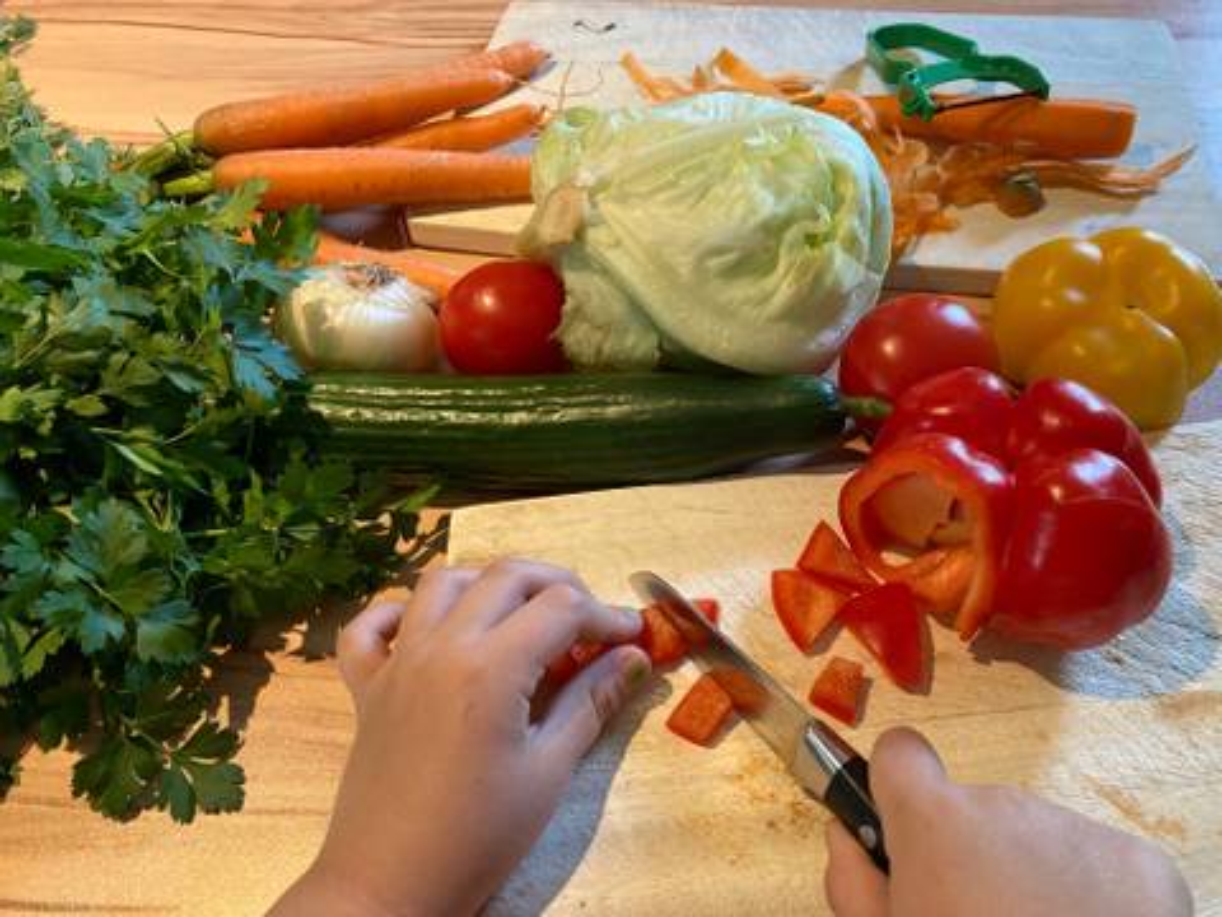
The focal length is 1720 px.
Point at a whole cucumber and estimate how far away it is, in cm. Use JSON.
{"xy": [574, 424], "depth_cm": 72.2}
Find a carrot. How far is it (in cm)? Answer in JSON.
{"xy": [344, 110], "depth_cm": 89.8}
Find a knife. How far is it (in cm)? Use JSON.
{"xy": [777, 719], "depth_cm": 62.0}
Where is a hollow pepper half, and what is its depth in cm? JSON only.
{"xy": [1014, 510], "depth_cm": 63.5}
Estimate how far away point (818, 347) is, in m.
0.736
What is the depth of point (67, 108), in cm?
96.7
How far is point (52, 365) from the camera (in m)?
0.654
